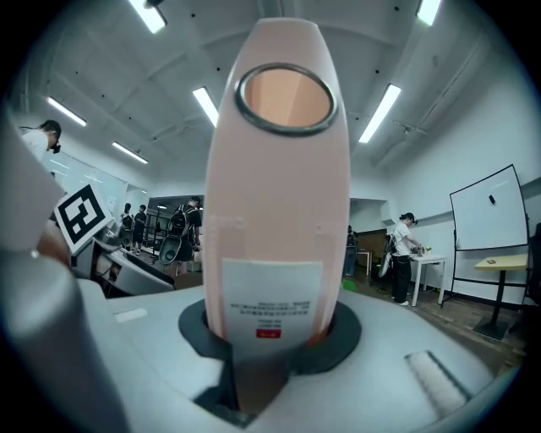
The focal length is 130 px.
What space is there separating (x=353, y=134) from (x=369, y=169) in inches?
46.29

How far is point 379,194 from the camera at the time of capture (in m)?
2.69

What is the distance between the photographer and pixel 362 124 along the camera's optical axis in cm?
194.0

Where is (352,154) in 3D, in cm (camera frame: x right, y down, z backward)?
(203.7, -154.8, -275.8)

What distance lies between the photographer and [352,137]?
2.38 m

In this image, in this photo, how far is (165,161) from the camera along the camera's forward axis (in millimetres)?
4011

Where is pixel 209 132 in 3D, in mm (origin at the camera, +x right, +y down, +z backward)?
(-1696, -2206, -2843)

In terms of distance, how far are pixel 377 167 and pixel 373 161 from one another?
8.21 inches

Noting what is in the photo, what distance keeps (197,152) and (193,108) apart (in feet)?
5.49

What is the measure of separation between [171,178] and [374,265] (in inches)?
280.35

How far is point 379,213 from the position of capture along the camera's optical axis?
3189 mm

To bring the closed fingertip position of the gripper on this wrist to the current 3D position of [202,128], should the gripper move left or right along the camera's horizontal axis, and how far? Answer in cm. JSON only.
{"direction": "left", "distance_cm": 183.7}

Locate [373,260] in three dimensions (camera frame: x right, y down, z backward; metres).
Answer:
(3.008, 1.376, -3.125)

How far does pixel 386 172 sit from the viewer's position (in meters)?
2.71

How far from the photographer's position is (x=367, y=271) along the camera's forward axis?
3.14 meters

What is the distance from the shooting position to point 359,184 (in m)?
2.84

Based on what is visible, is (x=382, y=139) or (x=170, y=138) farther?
(x=170, y=138)

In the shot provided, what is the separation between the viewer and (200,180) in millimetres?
3549

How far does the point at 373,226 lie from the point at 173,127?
21.832 feet

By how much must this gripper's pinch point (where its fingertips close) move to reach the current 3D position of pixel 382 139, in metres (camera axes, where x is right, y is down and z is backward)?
(2.453, -1.750, -1.958)

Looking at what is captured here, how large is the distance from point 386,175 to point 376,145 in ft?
3.18

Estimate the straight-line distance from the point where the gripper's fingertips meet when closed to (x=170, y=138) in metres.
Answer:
4.83
